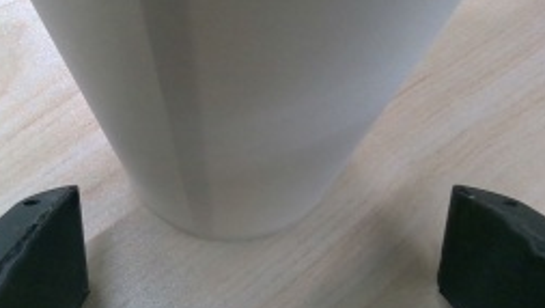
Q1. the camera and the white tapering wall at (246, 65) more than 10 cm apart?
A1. No

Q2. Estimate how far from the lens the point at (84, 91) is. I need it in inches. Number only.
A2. 2.9

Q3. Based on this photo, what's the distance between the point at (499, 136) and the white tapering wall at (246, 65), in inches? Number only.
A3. 3.9

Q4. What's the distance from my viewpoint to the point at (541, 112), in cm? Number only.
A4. 13.7

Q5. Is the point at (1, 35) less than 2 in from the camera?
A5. No

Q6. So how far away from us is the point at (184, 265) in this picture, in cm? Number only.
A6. 10.3

